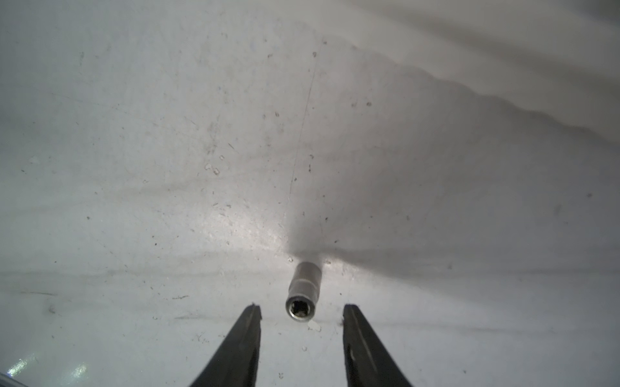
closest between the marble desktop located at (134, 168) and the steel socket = The steel socket.
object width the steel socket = 15 millimetres.
